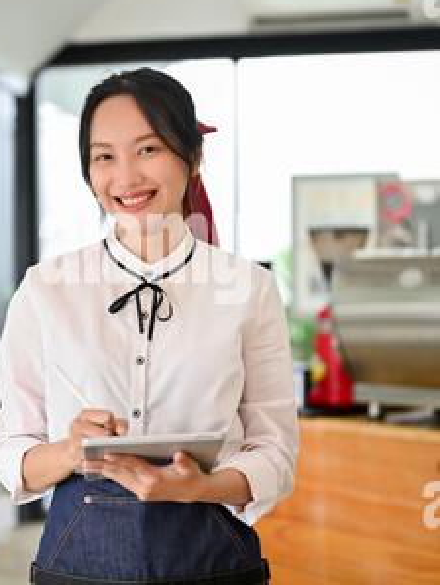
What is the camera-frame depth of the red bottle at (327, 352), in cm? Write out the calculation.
Edge pixels: (330, 307), (330, 410)
True span parallel to the image plane ≈ 20.3 cm
Span in pixels = 410 − 307 = 103 px
Focal length ≈ 1150 px
Distance = focal length × true span ÷ span in pixels = 1150 × 20.3 ÷ 103 = 226.7 cm
